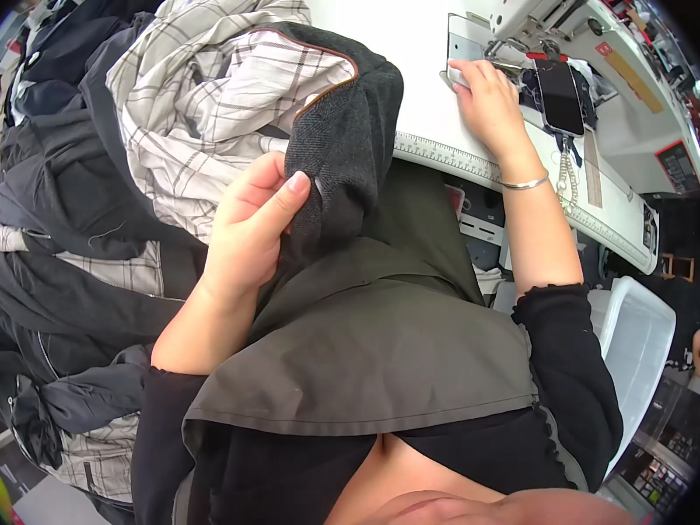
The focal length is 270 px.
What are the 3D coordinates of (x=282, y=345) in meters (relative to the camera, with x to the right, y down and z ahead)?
(-0.052, 0.065, 0.197)

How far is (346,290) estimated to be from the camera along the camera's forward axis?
0.34 m

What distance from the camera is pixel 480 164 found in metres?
0.31

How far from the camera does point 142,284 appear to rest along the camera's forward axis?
305 mm

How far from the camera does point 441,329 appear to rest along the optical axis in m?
0.20

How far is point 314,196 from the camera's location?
0.18m

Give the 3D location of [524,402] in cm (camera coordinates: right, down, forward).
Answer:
(13.2, 10.1, 14.8)

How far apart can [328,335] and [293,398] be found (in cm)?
5.8

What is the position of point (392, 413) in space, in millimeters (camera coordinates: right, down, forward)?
(32, 108, 170)

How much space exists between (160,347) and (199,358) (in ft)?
0.23

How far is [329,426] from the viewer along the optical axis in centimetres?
15.8

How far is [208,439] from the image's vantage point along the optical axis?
0.486ft

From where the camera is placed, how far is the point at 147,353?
263 mm

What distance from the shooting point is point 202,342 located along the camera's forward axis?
21.7 cm

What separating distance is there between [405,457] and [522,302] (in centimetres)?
22.6

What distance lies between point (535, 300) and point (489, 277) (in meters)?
0.81
